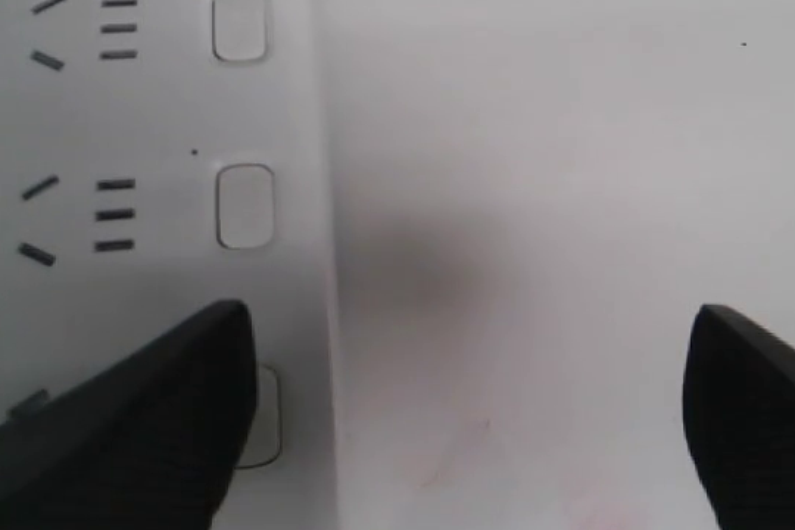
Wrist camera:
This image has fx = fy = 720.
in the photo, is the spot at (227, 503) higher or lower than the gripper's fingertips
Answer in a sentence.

The spot at (227, 503) is lower in the photo.

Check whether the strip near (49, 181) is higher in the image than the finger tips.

Yes.

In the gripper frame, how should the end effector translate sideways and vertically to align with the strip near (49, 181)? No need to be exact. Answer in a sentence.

The in-plane displacement from the gripper axis to the strip near (49, 181) amounts to 8 centimetres left and 2 centimetres up.

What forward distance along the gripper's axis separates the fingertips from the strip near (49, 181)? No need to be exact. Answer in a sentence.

Only counting the approach direction, the strip near (49, 181) is forward of the fingertip plane by 4 centimetres.

